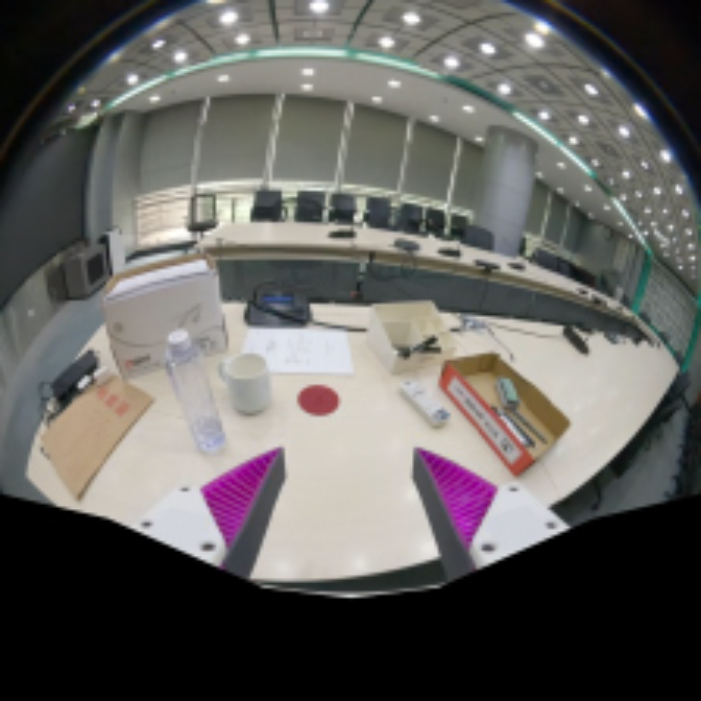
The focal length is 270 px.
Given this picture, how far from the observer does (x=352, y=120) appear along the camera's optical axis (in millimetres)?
3948

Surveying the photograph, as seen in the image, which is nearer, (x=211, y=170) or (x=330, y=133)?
(x=211, y=170)

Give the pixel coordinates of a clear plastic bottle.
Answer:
[198, 392]

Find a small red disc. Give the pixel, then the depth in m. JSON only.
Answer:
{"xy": [317, 402], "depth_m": 0.585}

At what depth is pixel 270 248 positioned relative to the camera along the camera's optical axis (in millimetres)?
1777

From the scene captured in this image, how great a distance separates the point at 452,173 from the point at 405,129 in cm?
160.6

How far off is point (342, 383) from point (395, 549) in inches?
15.75

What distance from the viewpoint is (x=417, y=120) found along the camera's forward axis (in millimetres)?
4199

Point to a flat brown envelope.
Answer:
[95,436]

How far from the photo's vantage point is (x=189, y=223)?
354.2cm

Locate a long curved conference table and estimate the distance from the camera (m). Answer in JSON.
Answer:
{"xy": [549, 305], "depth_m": 3.052}

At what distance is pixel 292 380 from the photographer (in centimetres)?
63.3

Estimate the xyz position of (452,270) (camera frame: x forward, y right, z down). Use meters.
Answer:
(2.090, 0.825, -0.646)

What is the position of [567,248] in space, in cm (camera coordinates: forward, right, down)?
(682.1, 765.2, -355.4)

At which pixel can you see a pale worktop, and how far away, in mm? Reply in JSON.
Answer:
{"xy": [345, 439], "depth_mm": 514}

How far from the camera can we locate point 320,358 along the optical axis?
2.357 feet

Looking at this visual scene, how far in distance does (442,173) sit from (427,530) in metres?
6.774

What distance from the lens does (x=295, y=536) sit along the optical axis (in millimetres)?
335

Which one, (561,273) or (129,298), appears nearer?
(129,298)

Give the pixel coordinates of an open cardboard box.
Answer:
(502, 411)

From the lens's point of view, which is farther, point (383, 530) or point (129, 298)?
point (129, 298)

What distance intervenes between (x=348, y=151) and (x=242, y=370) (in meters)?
5.521

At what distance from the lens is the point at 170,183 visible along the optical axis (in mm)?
3485
